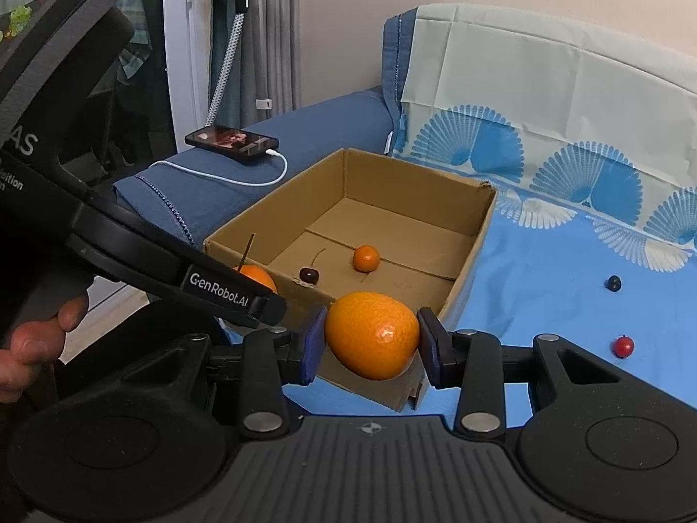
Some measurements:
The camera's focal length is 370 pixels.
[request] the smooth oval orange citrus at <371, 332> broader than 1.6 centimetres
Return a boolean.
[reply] true
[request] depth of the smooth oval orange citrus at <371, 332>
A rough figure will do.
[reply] 12 centimetres
